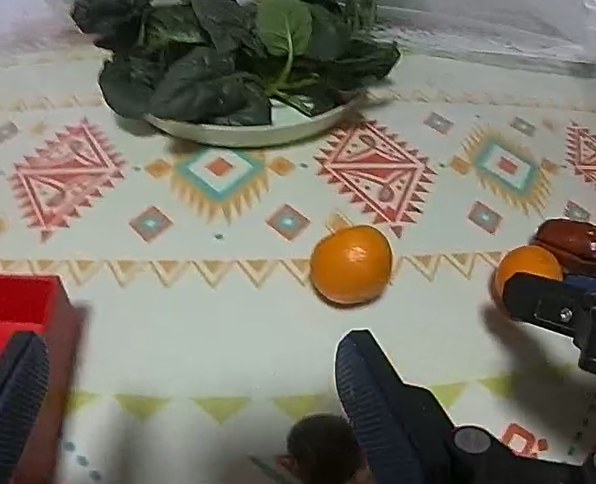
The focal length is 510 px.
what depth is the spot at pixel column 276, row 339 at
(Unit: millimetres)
216 millimetres

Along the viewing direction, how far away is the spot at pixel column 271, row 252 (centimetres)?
24.8 centimetres

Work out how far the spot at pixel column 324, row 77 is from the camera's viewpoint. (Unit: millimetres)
298 millimetres

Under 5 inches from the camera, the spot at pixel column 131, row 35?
No

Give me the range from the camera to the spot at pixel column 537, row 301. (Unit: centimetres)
18.6 centimetres

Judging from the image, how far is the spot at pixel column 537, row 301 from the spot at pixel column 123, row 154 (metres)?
0.239 metres

